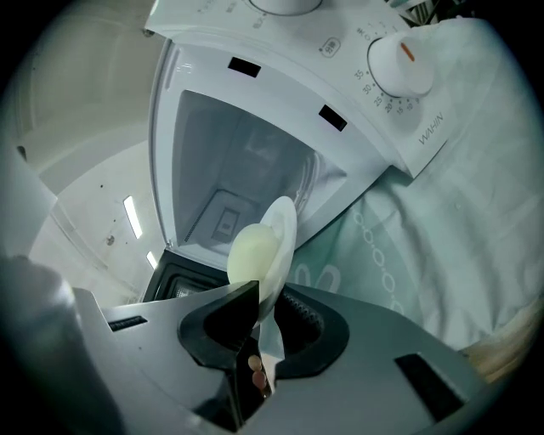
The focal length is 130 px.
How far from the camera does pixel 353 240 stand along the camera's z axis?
0.456 feet

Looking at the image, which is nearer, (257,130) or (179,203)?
(179,203)

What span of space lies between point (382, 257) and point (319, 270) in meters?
0.089

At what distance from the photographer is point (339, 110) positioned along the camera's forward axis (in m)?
0.078

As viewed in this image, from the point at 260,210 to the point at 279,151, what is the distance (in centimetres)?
19.6

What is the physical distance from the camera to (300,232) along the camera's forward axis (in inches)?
7.44

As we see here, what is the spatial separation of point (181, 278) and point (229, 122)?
14.36 inches

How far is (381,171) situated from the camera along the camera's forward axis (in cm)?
10.9

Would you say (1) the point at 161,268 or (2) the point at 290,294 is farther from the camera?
(1) the point at 161,268

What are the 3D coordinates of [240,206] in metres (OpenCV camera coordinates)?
(-0.106, -0.046, 0.448)

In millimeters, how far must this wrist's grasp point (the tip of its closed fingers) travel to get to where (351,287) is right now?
98

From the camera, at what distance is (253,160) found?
0.364 m

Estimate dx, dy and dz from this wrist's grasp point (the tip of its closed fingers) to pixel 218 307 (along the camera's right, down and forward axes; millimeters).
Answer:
(-21, -5, -48)

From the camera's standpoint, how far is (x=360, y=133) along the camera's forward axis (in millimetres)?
88

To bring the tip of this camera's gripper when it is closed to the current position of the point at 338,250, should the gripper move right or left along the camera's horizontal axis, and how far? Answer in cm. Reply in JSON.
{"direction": "right", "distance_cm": 9.5}

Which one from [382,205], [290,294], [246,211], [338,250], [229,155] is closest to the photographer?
[290,294]

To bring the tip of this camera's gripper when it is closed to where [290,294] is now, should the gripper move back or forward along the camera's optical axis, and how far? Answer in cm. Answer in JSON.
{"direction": "back", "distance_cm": 2.5}

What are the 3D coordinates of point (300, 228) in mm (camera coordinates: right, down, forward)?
(43, 13, 183)

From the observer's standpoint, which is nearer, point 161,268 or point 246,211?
point 161,268

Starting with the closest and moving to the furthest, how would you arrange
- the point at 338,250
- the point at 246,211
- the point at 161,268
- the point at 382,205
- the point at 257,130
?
the point at 382,205
the point at 338,250
the point at 161,268
the point at 257,130
the point at 246,211

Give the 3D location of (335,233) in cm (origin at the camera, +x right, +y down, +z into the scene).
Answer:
(9.0, 2.0, 16.9)

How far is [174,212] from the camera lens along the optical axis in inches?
6.89

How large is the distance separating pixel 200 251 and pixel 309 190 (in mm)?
263

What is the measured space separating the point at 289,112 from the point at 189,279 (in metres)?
0.326

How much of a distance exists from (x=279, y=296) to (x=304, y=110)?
148mm

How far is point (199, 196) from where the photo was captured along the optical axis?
1.021ft

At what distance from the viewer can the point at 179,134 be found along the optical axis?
0.103m
